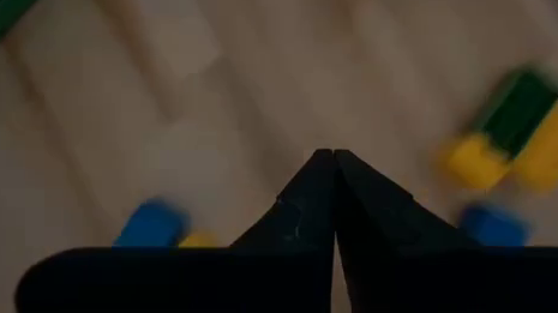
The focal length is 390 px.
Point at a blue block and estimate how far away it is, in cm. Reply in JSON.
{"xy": [156, 227], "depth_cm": 25.0}
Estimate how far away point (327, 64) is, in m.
0.290
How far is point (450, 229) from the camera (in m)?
0.064
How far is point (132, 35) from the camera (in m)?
0.295
